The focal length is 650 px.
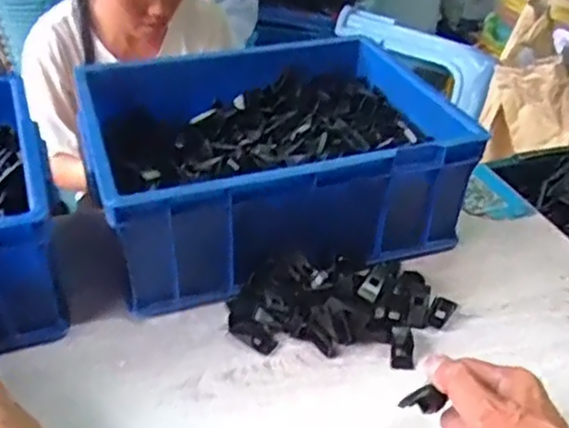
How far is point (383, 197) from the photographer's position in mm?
571

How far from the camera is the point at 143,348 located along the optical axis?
1.757 feet

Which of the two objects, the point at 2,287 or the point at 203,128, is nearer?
the point at 2,287

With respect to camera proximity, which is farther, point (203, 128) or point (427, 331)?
point (203, 128)

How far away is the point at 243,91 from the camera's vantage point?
74.5cm

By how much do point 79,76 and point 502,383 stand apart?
48.6cm

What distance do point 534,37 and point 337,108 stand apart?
3.643ft

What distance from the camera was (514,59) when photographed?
1.591 meters

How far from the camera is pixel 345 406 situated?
490mm

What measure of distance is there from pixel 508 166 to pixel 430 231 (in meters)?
0.322

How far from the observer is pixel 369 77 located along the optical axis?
0.746 metres

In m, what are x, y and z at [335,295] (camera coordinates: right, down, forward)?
(0.045, 0.071, 0.560)

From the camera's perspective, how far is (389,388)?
50.6 centimetres

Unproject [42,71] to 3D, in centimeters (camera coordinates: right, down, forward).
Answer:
(-44.1, -25.9, 117.6)

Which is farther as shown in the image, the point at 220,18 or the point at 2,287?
the point at 220,18

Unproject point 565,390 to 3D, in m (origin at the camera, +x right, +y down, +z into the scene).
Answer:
(0.220, 0.138, 0.504)

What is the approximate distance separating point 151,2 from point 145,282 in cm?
66.3

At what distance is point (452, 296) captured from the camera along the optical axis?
0.590m

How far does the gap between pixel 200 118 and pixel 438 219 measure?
0.279 meters

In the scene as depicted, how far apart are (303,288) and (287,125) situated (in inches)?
9.15

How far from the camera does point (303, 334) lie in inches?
21.62

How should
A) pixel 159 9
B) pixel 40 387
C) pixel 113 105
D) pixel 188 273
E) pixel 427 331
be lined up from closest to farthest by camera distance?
pixel 40 387 < pixel 427 331 < pixel 188 273 < pixel 113 105 < pixel 159 9

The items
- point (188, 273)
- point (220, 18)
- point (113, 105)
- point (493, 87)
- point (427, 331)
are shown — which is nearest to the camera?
point (427, 331)
